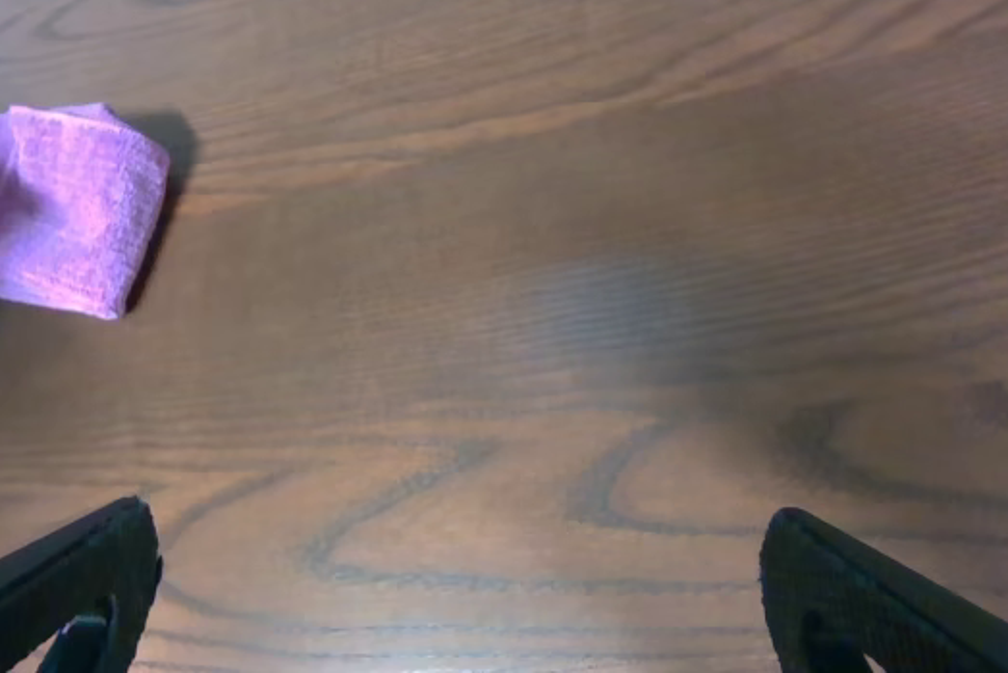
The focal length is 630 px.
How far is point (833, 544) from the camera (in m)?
0.077
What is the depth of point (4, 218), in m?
0.419
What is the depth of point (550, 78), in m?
0.383
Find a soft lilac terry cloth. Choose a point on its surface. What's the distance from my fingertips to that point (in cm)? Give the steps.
Where the fingertips would meet: pixel (451, 553), depth: about 9.5 cm
Soft lilac terry cloth: pixel (45, 242), depth: about 40.7 cm
Ahead = object depth - fingertip depth = 40.7 - 9.5 = 31.2 cm
Right of the fingertips: about -26.8 cm
Down from the fingertips: about -8.8 cm
Straight-line distance = sqrt(ahead^2 + right^2 + down^2) = sqrt(31.2^2 + (-26.8)^2 + (-8.8)^2) = 42.1 cm
